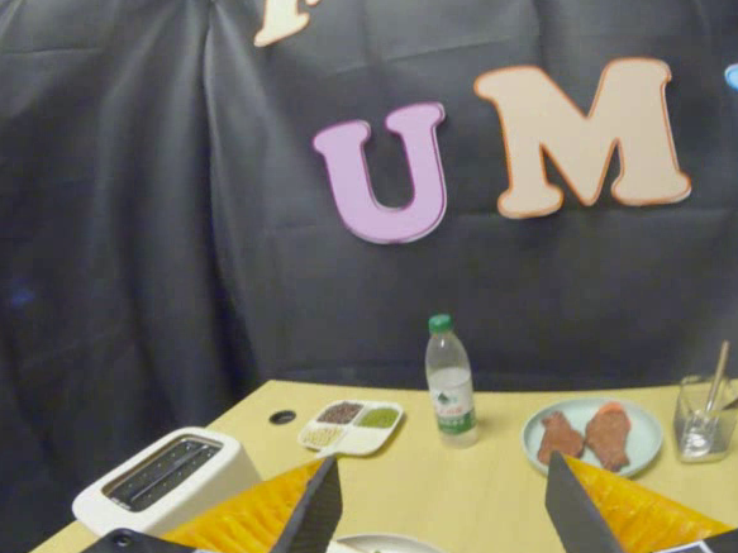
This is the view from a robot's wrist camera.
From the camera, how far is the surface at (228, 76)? 35.3 in
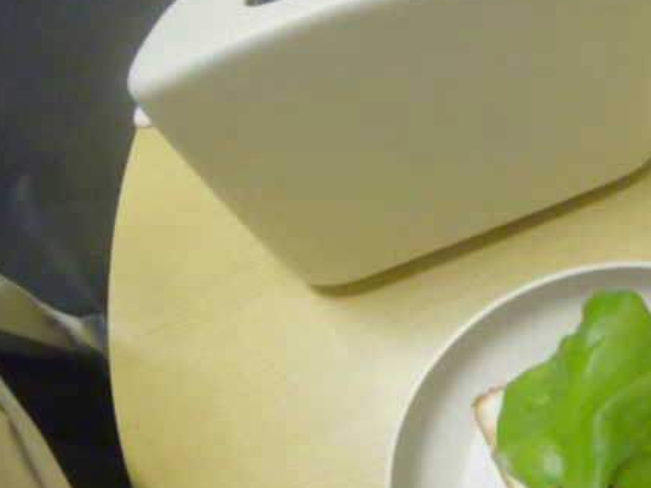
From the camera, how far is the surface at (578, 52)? 5.8 in
